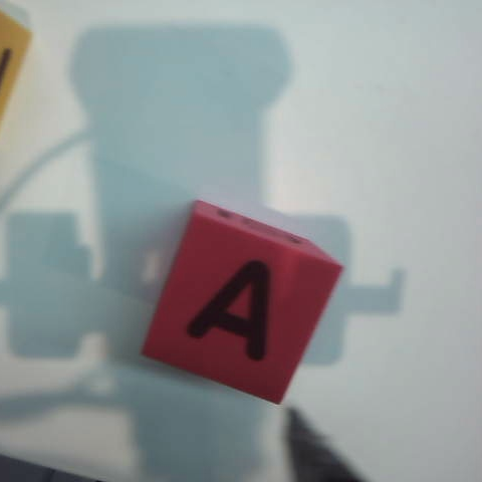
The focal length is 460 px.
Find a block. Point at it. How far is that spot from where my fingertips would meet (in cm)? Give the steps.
Where the fingertips would meet: pixel (133, 417), depth ~ 9.6 cm
Block: pixel (249, 286), depth ~ 14.8 cm
Forward = object depth - fingertip depth = 14.8 - 9.6 = 5.2 cm
Right of the fingertips ~ 3.3 cm
Down from the fingertips ~ -2.2 cm
Distance = sqrt(forward**2 + right**2 + down**2) = sqrt(5.2**2 + 3.3**2 + (-2.2)**2) = 6.5 cm
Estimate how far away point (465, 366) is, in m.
0.203
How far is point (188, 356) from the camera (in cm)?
15.4
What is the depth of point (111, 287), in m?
0.203
